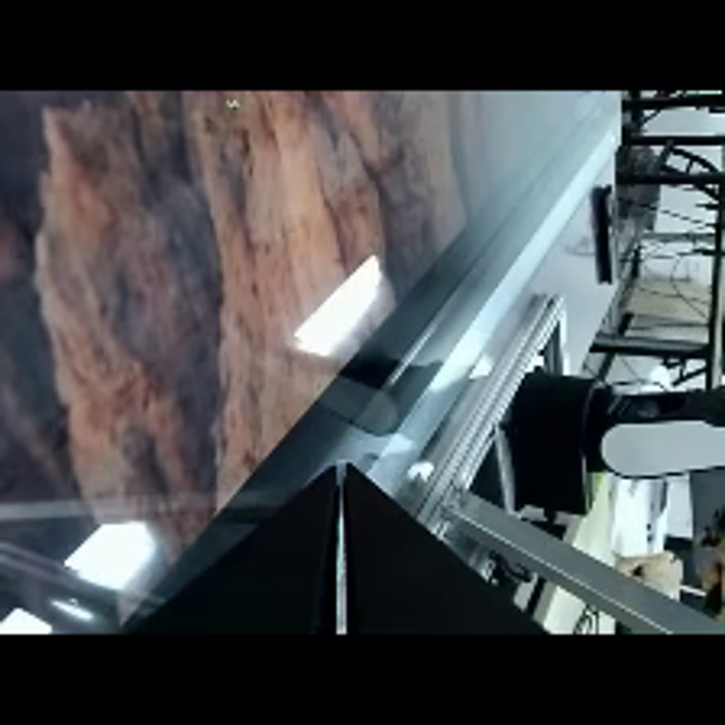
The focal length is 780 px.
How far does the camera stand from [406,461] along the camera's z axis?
0.61 m

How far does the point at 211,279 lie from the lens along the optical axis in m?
0.40

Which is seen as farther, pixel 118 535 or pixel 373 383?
pixel 373 383

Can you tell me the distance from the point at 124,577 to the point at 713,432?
533 millimetres

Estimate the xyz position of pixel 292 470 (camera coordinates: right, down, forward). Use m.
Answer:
(-0.028, 0.060, 0.487)

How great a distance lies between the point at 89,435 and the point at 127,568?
0.07 metres

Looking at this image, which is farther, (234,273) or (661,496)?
(661,496)

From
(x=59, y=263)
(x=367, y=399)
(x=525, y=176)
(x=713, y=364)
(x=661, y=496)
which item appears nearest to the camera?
(x=59, y=263)

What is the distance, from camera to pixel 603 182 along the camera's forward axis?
1.08m

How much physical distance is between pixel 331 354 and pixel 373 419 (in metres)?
0.08

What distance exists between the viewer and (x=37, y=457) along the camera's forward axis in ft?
1.03

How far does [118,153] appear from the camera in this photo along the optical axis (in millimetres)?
333

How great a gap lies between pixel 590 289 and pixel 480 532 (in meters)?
0.60

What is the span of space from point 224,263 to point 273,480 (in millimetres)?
139

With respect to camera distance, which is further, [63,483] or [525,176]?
[525,176]

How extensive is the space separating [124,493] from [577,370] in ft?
2.75

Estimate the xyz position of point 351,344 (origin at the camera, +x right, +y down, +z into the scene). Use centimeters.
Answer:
(0.9, -2.1, 53.2)

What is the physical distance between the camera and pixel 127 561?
1.199 ft

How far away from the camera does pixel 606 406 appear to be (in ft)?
2.40

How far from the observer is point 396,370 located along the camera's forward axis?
0.60 meters

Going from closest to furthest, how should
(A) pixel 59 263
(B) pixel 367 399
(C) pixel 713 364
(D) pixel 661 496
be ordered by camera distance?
(A) pixel 59 263, (B) pixel 367 399, (D) pixel 661 496, (C) pixel 713 364

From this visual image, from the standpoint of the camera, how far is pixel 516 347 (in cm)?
81.0

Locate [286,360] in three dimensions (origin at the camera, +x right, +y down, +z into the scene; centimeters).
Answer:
(-3.1, -0.8, 46.5)
